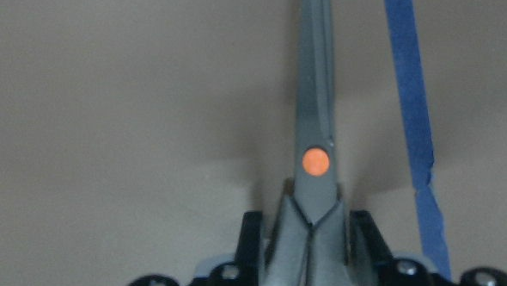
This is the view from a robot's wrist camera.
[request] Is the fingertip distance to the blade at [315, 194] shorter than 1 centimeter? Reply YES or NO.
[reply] NO
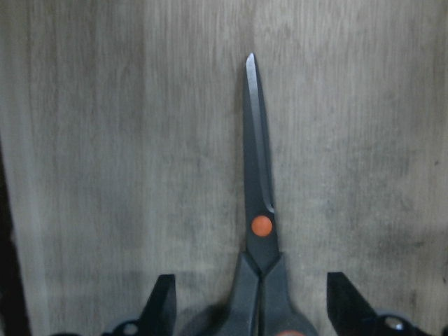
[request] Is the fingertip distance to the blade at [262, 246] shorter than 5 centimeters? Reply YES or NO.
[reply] YES
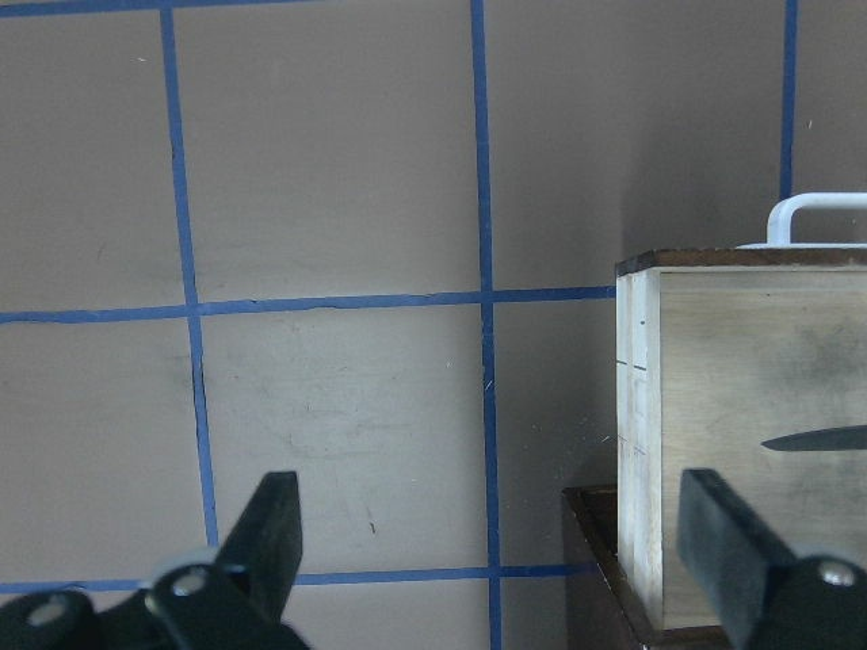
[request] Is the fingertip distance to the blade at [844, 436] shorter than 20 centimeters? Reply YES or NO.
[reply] NO
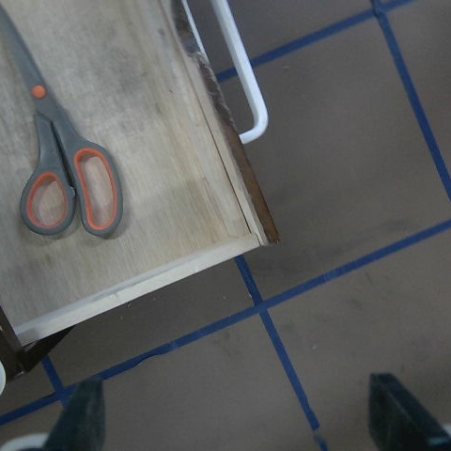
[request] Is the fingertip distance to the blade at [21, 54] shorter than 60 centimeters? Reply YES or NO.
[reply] YES
